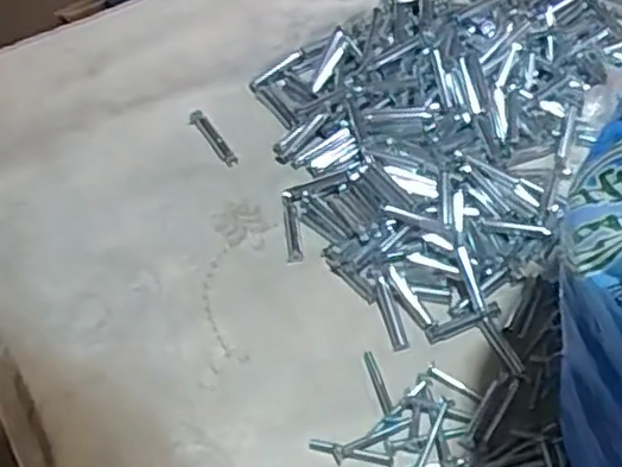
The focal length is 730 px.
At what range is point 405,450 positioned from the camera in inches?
18.24

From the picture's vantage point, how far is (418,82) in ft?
2.040

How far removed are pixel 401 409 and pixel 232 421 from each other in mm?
111

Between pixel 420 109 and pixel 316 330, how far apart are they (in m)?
0.210

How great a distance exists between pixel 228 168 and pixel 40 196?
146 millimetres

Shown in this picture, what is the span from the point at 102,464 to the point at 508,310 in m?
0.295

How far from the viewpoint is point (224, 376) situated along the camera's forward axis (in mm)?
502

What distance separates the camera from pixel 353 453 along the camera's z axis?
464 mm

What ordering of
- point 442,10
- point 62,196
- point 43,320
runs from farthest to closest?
1. point 442,10
2. point 62,196
3. point 43,320

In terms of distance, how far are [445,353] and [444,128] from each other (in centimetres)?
19.5

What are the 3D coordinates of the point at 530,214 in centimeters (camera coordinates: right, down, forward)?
(16.9, -1.5, 55.7)

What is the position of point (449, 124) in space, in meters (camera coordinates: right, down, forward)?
(0.115, -0.091, 0.604)

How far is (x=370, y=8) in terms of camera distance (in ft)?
2.180

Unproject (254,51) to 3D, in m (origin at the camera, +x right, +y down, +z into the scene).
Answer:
(-0.048, -0.158, 0.647)

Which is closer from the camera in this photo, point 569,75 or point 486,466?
point 486,466

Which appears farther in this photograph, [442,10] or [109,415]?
[442,10]

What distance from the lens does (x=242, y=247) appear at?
56.3 cm

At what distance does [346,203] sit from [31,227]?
0.782 ft

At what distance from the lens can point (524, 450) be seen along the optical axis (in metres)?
0.458

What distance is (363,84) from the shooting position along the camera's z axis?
24.45 inches

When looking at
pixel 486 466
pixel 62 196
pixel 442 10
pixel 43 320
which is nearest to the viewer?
pixel 486 466

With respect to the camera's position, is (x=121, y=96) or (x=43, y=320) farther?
(x=121, y=96)

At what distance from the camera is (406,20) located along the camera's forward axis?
25.96 inches
